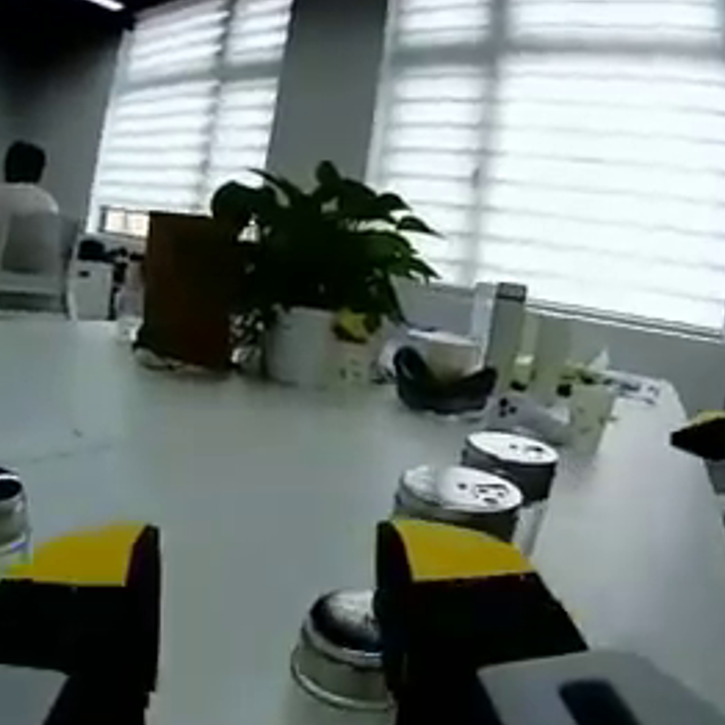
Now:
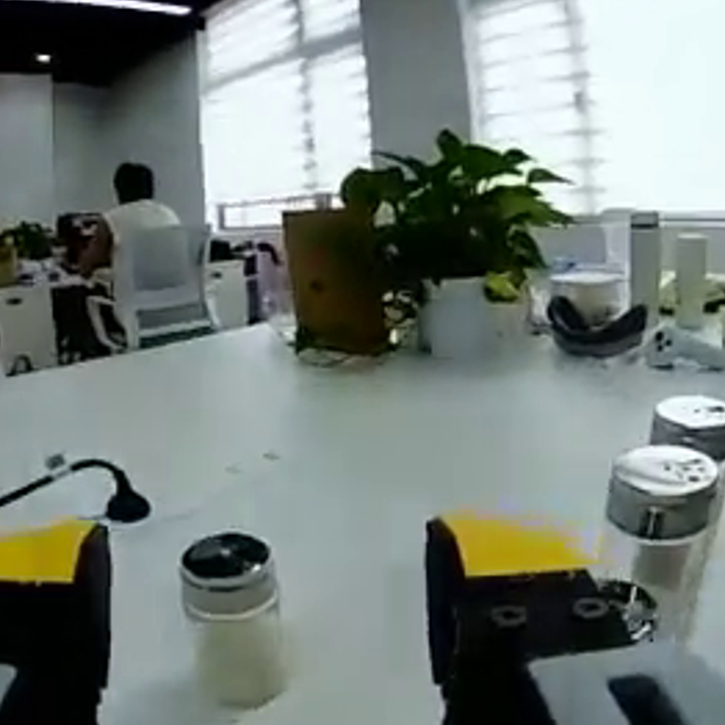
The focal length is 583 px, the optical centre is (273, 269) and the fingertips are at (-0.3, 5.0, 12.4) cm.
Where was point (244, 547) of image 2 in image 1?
out of view
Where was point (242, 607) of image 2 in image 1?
out of view
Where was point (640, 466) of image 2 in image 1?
[431, 479]
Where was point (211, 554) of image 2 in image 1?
out of view
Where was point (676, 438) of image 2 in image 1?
[485, 467]
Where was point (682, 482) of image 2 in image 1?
[475, 502]
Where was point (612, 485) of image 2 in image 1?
[399, 496]
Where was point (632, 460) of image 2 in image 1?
[424, 474]
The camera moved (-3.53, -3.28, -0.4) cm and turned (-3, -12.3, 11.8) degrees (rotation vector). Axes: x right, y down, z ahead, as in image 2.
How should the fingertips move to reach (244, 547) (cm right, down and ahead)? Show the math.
Match in image 1: out of view, so can't triangulate
Estimated depth ≈ 25.3 cm
Right of the camera ≈ -1.4 cm
Down from the camera ≈ 13.1 cm
Offset = (right, down, depth) - fingertips = (-1.4, 13.1, 25.3) - (-0.3, 5.0, 12.4) = (-1.1, 8.1, 12.9) cm
Between the fingers? no
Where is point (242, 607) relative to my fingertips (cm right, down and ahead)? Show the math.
Match in image 1: out of view, so can't triangulate
Estimated depth ≈ 22.7 cm
Right of the camera ≈ -1.4 cm
Down from the camera ≈ 15.0 cm
Offset = (right, down, depth) - fingertips = (-1.4, 15.0, 22.7) - (-0.3, 5.0, 12.4) = (-1.1, 10.0, 10.3) cm
Between the fingers? no
